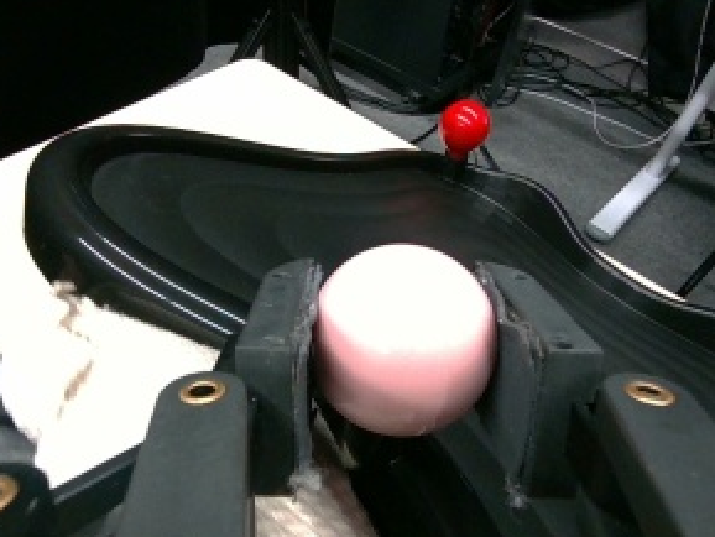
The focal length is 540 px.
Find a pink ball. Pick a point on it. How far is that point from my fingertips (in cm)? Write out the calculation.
Where the fingertips would meet: at (390, 305), depth: about 11.2 cm
Pink ball: at (406, 305), depth: about 8.2 cm
Ahead = object depth - fingertip depth = 8.2 - 11.2 = -3.0 cm
Right of the fingertips: about 0.0 cm
Down from the fingertips: about -0.2 cm
Straight-line distance = sqrt(ahead^2 + right^2 + down^2) = sqrt((-3.0)^2 + 0.0^2 + (-0.2)^2) = 3.0 cm
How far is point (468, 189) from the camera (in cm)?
35.0
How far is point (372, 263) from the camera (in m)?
0.089
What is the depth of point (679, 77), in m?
1.738
